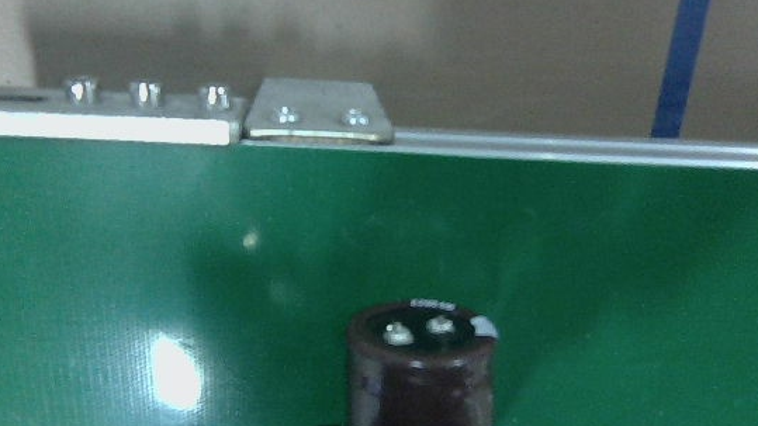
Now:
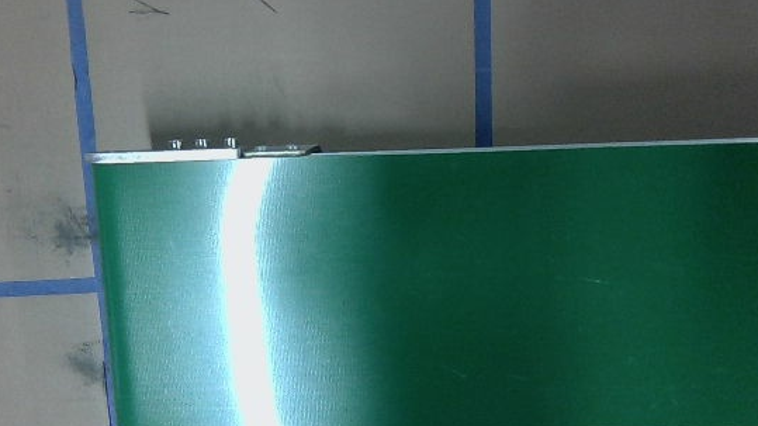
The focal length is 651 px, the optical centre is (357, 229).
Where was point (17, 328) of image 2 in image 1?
out of view
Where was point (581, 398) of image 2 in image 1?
out of view
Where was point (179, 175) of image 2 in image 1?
[91, 168]
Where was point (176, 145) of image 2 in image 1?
[84, 92]
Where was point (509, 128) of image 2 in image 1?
[720, 86]
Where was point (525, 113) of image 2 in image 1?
[754, 60]
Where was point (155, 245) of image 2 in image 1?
[36, 313]
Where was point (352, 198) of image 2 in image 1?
[477, 245]
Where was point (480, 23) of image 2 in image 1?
out of view
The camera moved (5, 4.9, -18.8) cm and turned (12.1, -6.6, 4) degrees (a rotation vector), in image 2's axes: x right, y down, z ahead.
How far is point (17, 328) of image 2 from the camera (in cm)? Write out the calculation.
In image 1: out of view, so can't triangulate
Estimated depth ≈ 42.5 cm
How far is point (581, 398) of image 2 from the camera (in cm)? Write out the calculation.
In image 1: out of view, so can't triangulate
Estimated depth ≈ 34.3 cm
